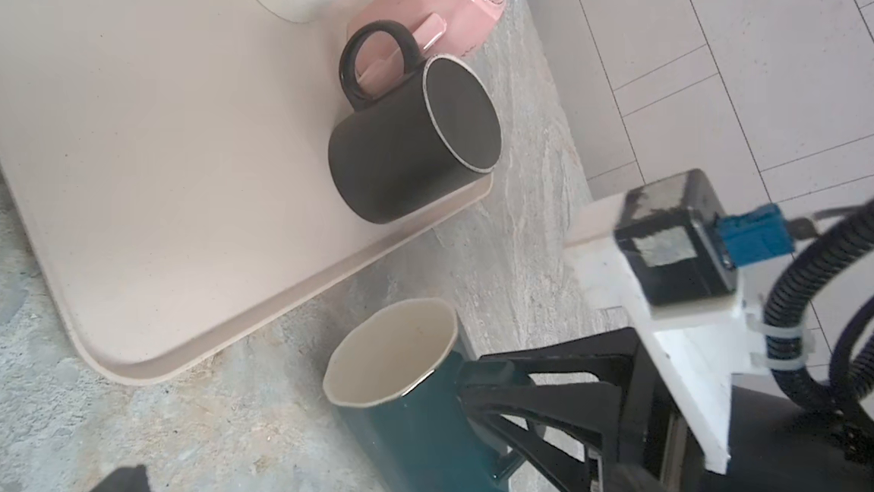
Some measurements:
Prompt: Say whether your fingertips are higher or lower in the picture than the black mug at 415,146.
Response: Lower.

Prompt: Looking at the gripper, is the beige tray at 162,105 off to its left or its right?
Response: Left.

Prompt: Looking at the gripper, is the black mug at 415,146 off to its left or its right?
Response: Right.

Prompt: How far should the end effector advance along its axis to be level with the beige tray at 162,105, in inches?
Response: 8.6 in.

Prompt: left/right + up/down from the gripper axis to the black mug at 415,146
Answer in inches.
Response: Right 0.8 in, then down 1.2 in.

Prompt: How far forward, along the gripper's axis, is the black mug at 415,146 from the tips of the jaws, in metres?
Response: 0.228 m.

